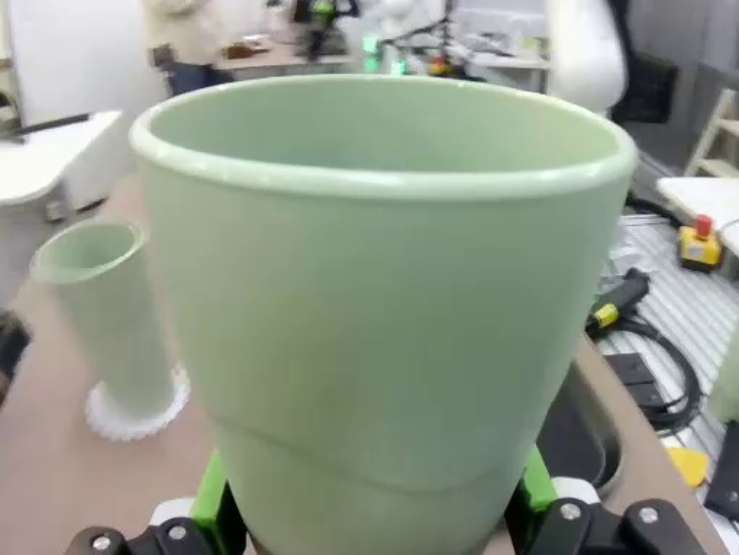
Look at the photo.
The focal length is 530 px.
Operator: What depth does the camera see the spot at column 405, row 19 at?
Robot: 77.8 inches
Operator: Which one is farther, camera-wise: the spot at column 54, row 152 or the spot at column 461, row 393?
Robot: the spot at column 54, row 152
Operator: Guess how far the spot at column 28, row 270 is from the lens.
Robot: 88.6 inches
